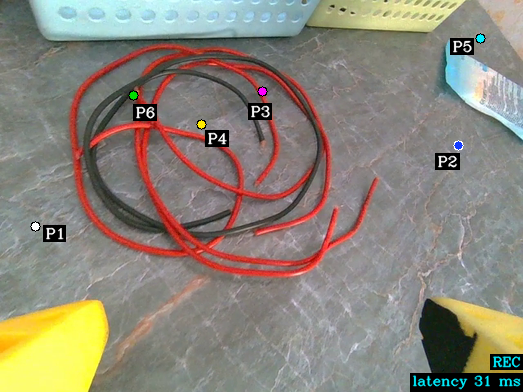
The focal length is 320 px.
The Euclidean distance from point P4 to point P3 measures 6.0 centimeters.
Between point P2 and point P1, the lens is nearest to point P1.
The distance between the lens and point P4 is 21.0 centimeters.
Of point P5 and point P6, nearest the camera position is point P6.
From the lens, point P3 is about 24.1 centimeters away.
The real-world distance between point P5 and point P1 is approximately 53.8 centimeters.
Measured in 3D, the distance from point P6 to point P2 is 29.3 centimeters.
